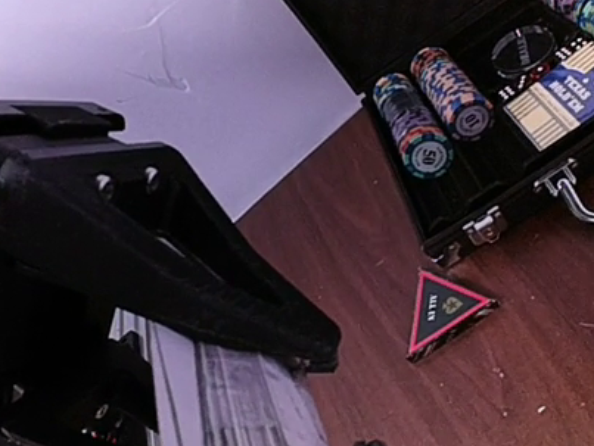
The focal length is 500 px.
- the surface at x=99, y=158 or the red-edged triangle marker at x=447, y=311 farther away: The red-edged triangle marker at x=447, y=311.
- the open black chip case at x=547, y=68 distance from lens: 344 millimeters.
